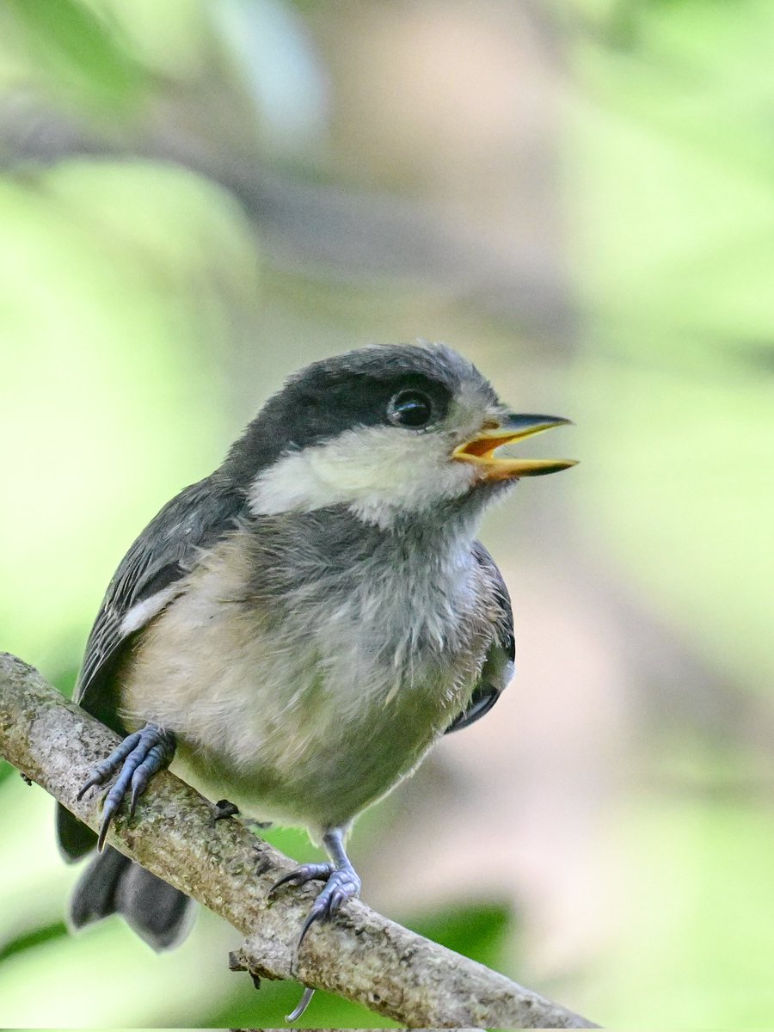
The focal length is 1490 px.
Relative to the camera, the surface at x=710, y=85 sits at a depth of 16.2 centimetres.
When the bird near x=304, y=617 and the surface at x=295, y=320 are compared by distance to the camera, the closer is the bird near x=304, y=617.
The 3D distance between the bird near x=304, y=617 and the surface at x=295, y=320 comes to 3.8 centimetres.
The estimated depth of the surface at x=623, y=52 from the camera is 16.1 centimetres.
The z-distance from the camera to the surface at x=359, y=448 is 14.5 centimetres.
